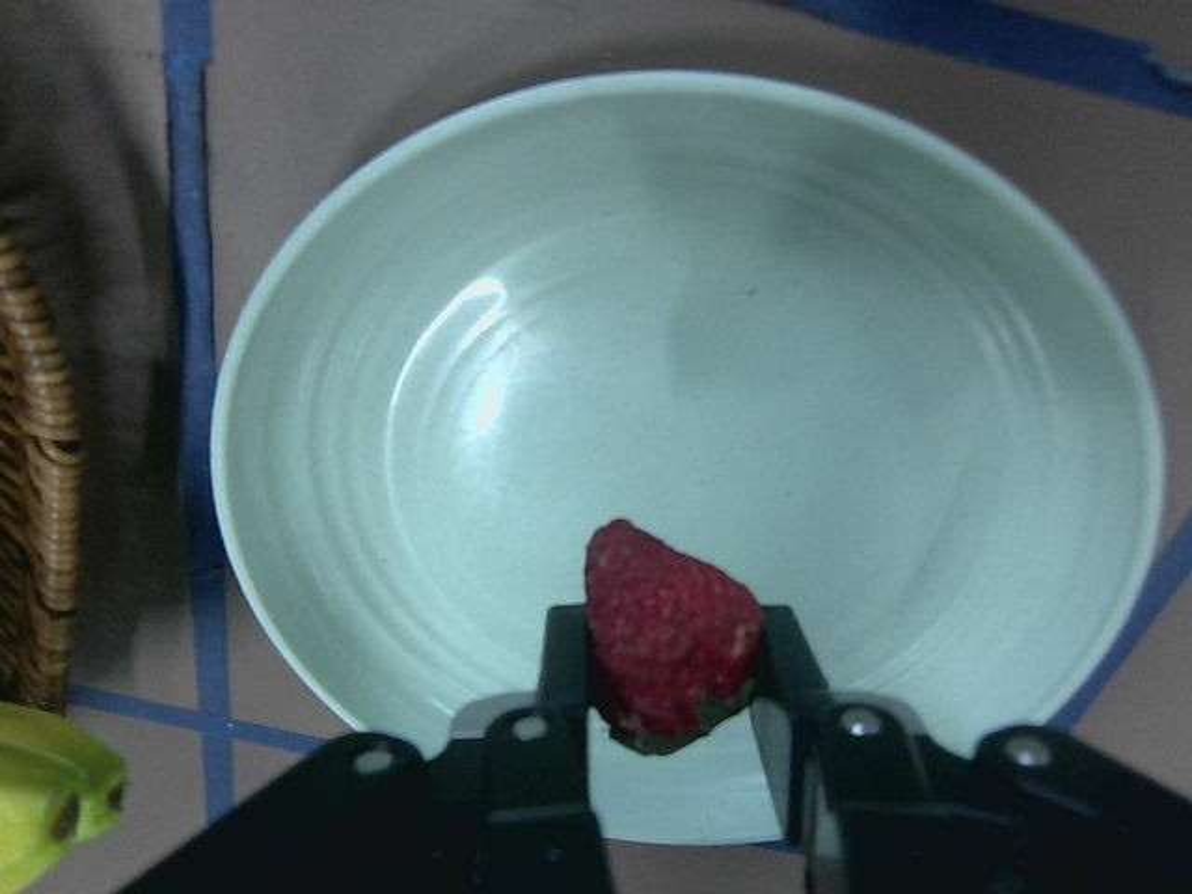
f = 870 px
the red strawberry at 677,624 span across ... 2.5 cm
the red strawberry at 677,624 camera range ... 12.8 cm
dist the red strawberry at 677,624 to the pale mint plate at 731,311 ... 7.3 cm
